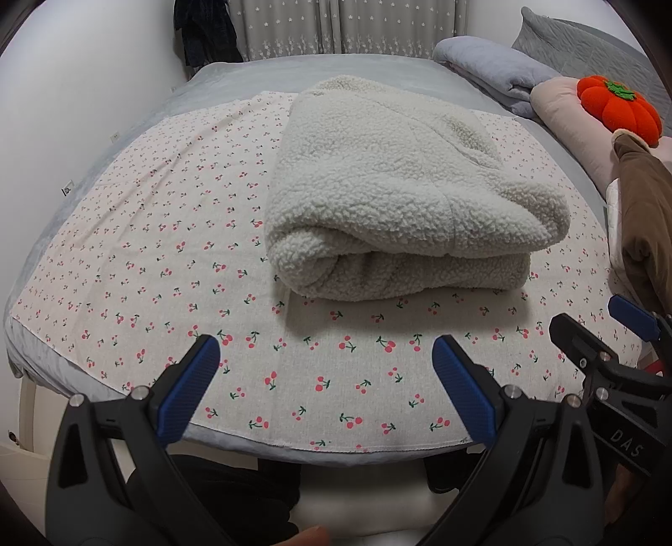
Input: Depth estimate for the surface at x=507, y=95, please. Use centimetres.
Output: 58.5 cm
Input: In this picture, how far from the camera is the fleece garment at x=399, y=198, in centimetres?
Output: 17.2 cm
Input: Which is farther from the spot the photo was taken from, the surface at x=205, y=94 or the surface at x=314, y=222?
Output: the surface at x=205, y=94
